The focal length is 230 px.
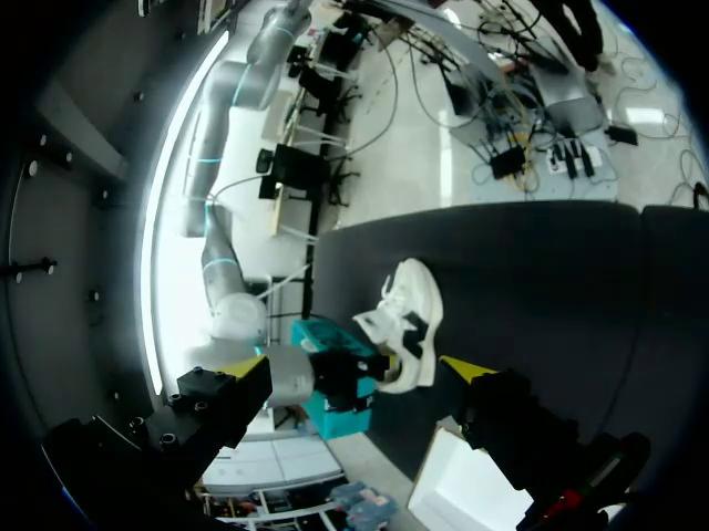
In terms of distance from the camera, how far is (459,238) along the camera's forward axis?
42.7 cm

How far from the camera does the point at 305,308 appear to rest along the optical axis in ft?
11.408

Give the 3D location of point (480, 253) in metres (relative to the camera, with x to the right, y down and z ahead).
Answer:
(0.225, -0.033, 0.383)

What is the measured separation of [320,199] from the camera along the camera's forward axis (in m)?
3.291

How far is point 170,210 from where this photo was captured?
2395 mm

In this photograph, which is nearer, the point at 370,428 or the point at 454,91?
the point at 370,428

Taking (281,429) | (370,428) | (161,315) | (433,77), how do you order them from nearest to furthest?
(370,428) < (433,77) < (161,315) < (281,429)

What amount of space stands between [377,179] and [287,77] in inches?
114.09

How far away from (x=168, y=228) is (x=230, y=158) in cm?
132.7

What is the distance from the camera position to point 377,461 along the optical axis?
1.769 meters

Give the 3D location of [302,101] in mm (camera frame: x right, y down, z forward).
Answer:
(-734, -2351, 2520)

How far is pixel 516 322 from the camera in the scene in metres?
0.307

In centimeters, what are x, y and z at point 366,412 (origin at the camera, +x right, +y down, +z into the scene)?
(3.0, 43.3, 63.1)

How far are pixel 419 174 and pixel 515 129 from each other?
35.26 inches

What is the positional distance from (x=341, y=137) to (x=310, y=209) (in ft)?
3.827

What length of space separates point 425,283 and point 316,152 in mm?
3536

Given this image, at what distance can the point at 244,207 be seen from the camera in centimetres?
288.5

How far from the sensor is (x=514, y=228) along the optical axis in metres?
0.320

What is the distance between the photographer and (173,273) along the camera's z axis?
8.253 ft

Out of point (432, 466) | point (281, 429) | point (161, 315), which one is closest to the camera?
point (432, 466)

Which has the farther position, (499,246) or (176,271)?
(176,271)

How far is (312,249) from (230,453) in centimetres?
328.7
